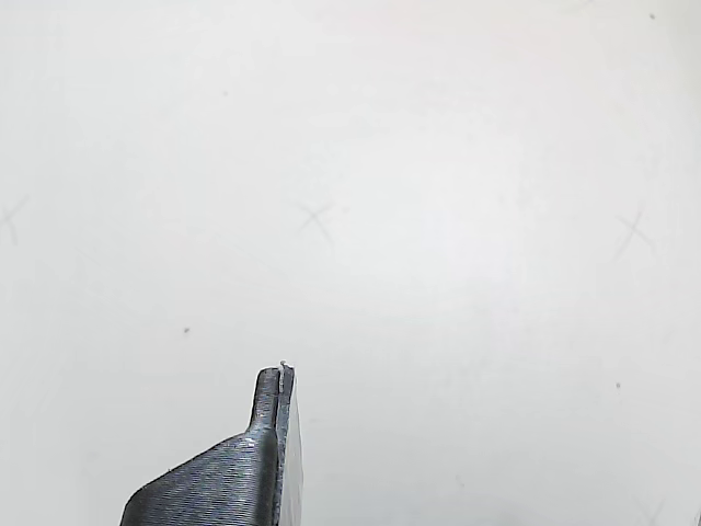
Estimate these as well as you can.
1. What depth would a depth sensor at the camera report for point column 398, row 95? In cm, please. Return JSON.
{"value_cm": 22.7}
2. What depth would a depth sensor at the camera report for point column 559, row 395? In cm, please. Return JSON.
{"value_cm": 19.6}
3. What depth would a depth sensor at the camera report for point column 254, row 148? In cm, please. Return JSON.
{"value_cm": 21.7}
